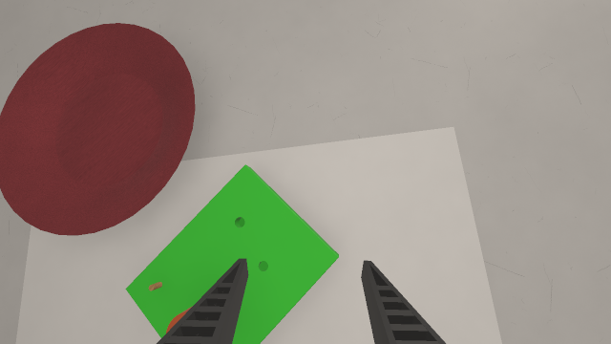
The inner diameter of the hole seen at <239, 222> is 0.8 cm.
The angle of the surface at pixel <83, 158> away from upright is 90 degrees.
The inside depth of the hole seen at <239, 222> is 0.9 cm.
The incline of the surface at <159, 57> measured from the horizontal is 25 degrees.
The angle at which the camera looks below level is 77 degrees.
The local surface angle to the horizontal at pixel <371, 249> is 0 degrees.
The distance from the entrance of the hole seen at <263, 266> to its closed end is 0.4 cm.
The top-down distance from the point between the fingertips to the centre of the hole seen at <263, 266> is 4.3 cm.
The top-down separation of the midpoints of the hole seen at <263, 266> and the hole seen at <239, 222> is 3.9 cm.
